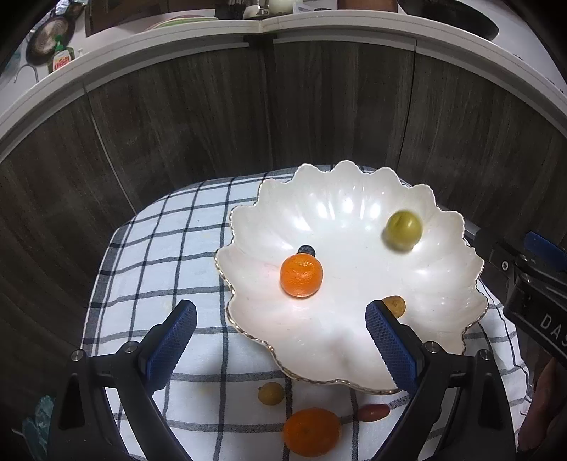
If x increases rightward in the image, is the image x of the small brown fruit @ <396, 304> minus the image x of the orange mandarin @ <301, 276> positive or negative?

positive

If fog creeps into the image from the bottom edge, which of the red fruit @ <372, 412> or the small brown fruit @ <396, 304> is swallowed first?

the red fruit

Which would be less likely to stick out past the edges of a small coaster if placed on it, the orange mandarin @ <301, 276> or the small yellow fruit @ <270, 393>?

the small yellow fruit

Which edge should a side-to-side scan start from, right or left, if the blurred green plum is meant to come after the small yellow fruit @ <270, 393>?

left

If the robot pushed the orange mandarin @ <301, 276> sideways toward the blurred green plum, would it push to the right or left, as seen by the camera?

right

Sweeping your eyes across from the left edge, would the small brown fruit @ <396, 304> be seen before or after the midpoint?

after

